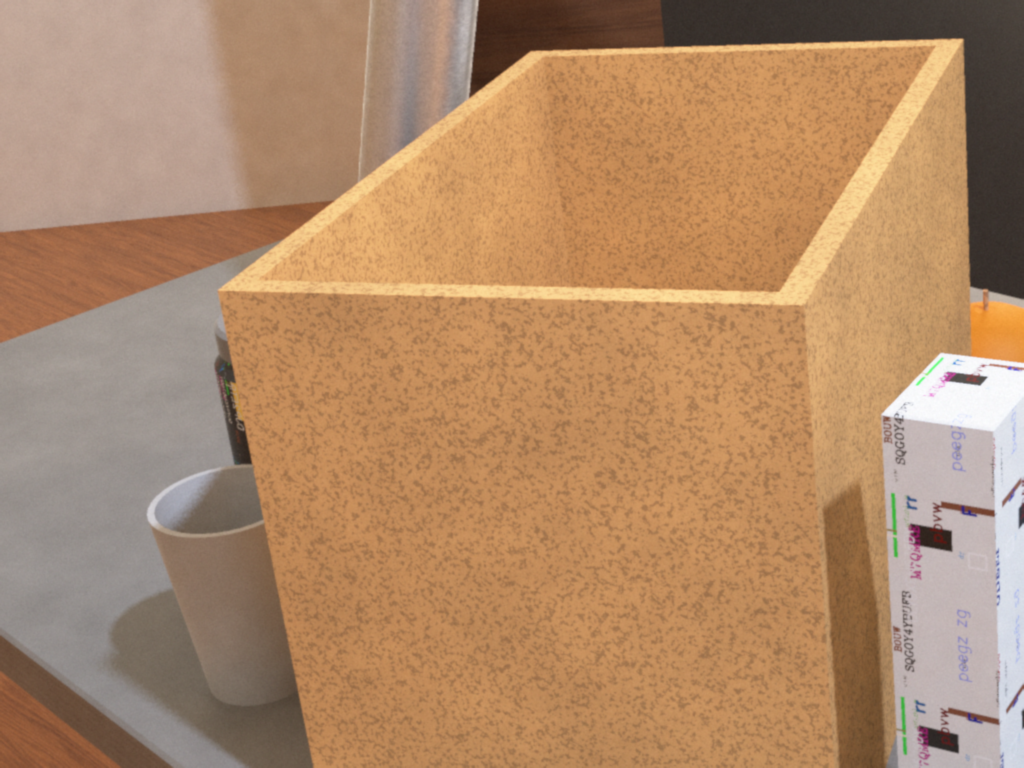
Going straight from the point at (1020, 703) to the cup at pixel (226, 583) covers 0.330 m.
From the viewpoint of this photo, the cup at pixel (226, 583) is 0.761 m away.
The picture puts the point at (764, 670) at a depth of 0.607 m.
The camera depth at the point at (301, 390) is 0.628 m.
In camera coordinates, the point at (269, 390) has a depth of 0.633 m.
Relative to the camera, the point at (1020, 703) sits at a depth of 0.581 m.
